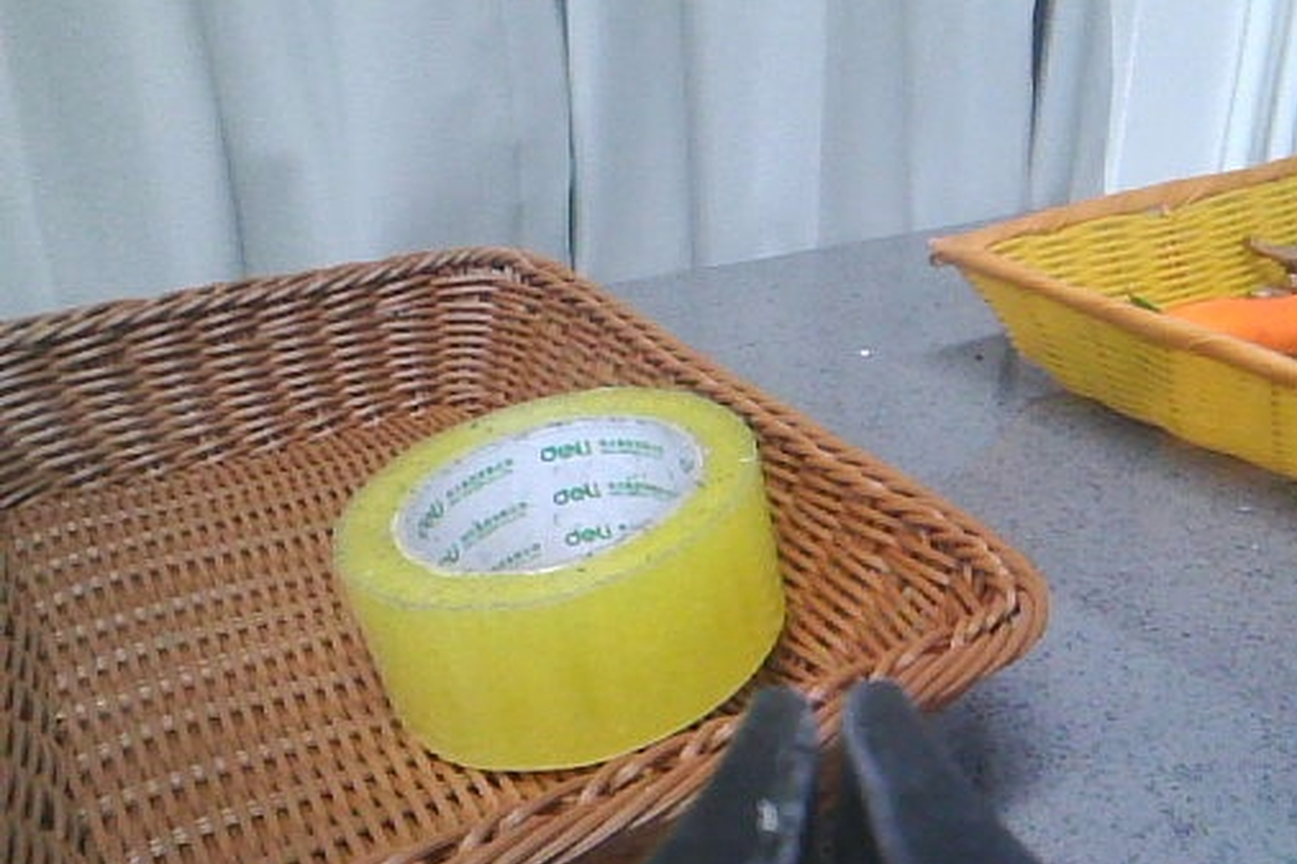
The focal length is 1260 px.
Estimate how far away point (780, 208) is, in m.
0.767
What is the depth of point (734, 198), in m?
0.752
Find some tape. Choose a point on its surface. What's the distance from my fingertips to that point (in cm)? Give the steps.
Where the fingertips would meet: at (817, 836), depth ~ 11.6 cm
Tape: at (560, 573), depth ~ 29.2 cm
Forward = object depth - fingertip depth = 29.2 - 11.6 = 17.6 cm
Right of the fingertips ~ -6.0 cm
Down from the fingertips ~ -1.1 cm
Distance = sqrt(forward**2 + right**2 + down**2) = sqrt(17.6**2 + (-6.0)**2 + (-1.1)**2) = 18.6 cm
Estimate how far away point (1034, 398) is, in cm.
57.2
